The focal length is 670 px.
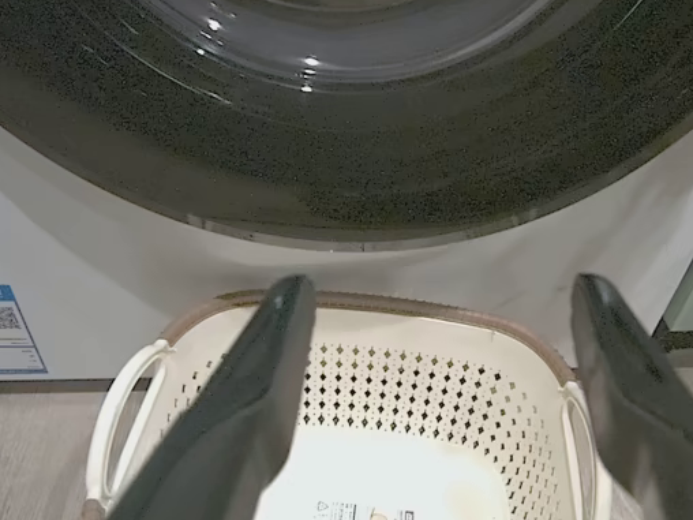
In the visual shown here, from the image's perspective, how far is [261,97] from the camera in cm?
38.8

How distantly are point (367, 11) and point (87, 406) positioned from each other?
411mm

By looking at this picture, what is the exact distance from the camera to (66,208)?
1.494 ft

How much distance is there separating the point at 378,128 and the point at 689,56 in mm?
176

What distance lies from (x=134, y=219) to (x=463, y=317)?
0.24m

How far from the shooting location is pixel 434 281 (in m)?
0.51

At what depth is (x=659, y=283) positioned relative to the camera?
518 millimetres

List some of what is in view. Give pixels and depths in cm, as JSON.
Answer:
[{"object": "door", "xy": [119, 103], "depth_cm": 37.5}]

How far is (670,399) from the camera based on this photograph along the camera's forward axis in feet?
0.22

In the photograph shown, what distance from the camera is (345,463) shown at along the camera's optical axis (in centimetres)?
56.0

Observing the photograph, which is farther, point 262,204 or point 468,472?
point 468,472

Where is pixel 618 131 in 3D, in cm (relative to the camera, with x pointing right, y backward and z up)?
(15.4, -35.8, 7.2)

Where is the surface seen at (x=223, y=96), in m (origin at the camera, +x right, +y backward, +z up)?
(-0.069, -0.386, 0.093)

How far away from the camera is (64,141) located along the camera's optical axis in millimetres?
382

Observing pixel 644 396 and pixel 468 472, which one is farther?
pixel 468 472

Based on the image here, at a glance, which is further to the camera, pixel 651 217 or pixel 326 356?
pixel 326 356

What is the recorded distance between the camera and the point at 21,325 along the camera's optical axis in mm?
543

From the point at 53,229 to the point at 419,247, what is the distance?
0.799 ft
